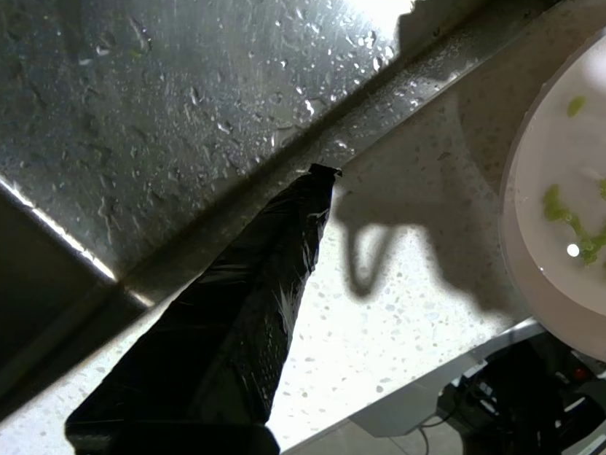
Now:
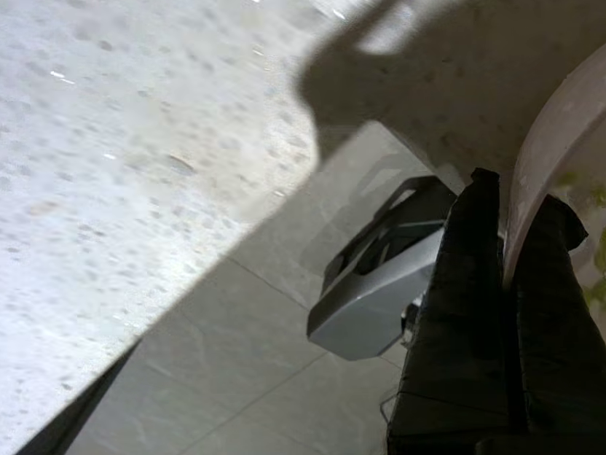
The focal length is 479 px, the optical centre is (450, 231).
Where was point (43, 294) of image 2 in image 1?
[432, 298]
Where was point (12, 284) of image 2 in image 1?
[417, 285]
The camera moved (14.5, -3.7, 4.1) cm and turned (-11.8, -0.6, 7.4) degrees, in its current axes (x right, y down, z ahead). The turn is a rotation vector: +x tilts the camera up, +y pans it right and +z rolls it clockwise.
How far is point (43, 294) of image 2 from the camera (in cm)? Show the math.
In image 1: (432, 298)
Lens distortion: small
Without the rotation = (432, 298) rotated by (11.8, 0.6, -7.4) degrees = (440, 201)
Disparity in x = 440 - 43 = 397 px
Pixels from centre = 440 - 450 = -10 px
Depth = (focal length · move right - pixels from centre · move ahead) / disparity = (479 · 14.5 - (-10) · 4.1) / 397 = (6945.5 - (-41)) / 397 = 6986.5 / 397 = 17.6 cm
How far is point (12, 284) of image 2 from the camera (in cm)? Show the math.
In image 1: (417, 285)
Lens distortion: small
Without the rotation = (417, 285) rotated by (11.8, 0.6, -7.4) degrees = (423, 190)
Disparity in x = 423 - 12 = 411 px
Pixels from centre = 423 - 450 = -27 px
Depth = (focal length · move right - pixels from centre · move ahead) / disparity = (479 · 14.5 - (-27) · 4.1) / 411 = (6945.5 - (-110.7)) / 411 = 7056.2 / 411 = 17.2 cm
